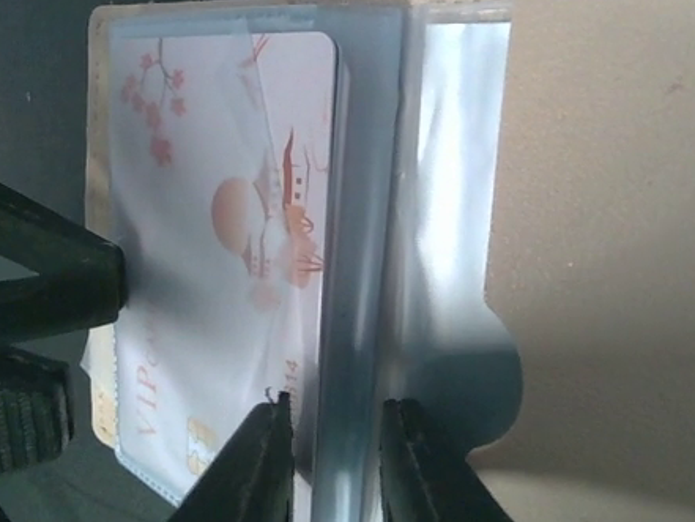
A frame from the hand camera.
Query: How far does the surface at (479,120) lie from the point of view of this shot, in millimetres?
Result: Its depth is about 85 millimetres.
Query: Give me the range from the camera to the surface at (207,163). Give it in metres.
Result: 0.104 metres from the camera.
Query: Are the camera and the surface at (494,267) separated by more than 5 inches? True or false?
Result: False.
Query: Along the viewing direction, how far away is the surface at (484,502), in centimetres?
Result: The camera is 6.4 centimetres from the surface at (484,502).
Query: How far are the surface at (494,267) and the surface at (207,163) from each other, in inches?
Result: About 2.0 inches apart.
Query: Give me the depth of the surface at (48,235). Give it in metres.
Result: Approximately 0.112 metres.
